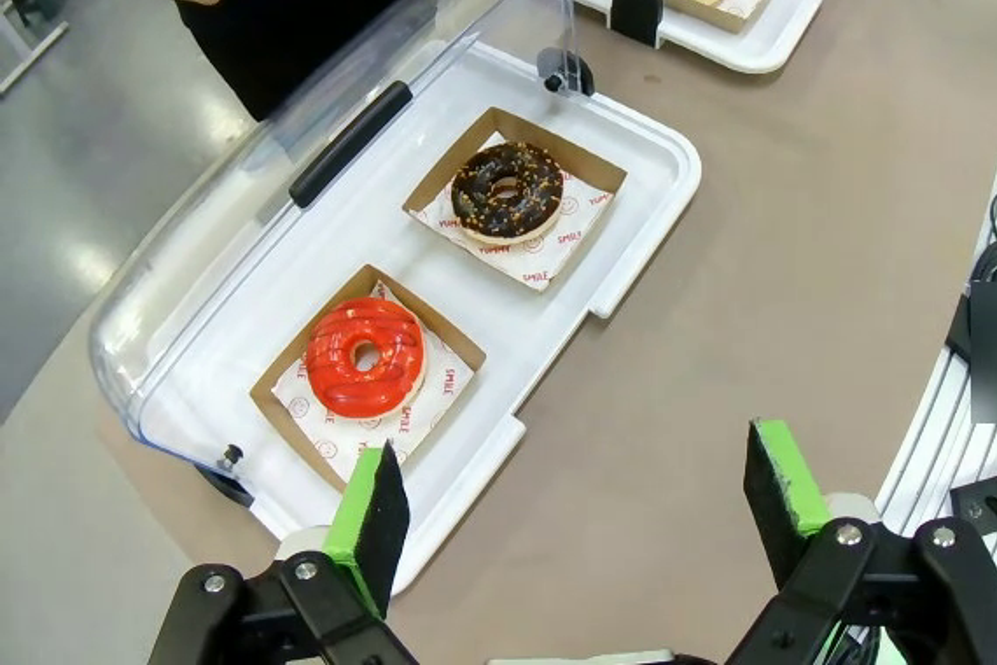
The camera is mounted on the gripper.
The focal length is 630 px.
**In the camera image, which one lacks the other on its left side: the red-glazed donut near (355,392) or the chocolate donut near (508,193)?**
the red-glazed donut

**To shift a zoomed-in viewing window from the red-glazed donut near (355,392) over to the chocolate donut near (508,193), would the window move right or left?**
right

